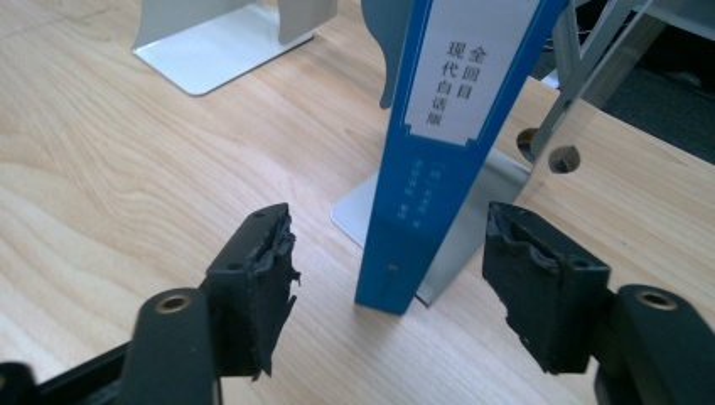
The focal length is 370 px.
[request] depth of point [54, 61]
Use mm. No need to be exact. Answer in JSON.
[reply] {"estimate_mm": 289}
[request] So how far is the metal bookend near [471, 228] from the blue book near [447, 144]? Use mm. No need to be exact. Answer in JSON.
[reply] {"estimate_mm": 140}
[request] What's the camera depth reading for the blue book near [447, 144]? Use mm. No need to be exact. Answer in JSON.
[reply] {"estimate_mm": 103}
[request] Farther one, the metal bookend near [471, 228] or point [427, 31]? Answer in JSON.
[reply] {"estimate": "metal bookend near [471, 228]"}
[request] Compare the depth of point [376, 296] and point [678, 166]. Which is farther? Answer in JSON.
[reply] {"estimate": "point [678, 166]"}
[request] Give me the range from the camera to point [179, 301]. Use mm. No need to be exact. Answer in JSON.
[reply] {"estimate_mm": 66}
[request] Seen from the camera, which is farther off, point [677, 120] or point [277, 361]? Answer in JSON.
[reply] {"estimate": "point [677, 120]"}
